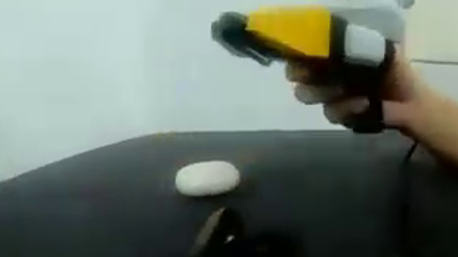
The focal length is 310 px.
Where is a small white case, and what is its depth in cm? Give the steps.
Location: (207, 179)
Endpoints: (174, 182), (240, 175)
Apparent size = sqrt((240 - 174)^2 + (182 - 175)^2) = 66 px
Physical size: about 6.5 cm
Depth = focal length * physical size / apparent size = 310 * 6.5 / 66 = 30.5 cm
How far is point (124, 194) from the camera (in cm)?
31.6
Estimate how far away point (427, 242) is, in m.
0.18
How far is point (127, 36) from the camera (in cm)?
68.1
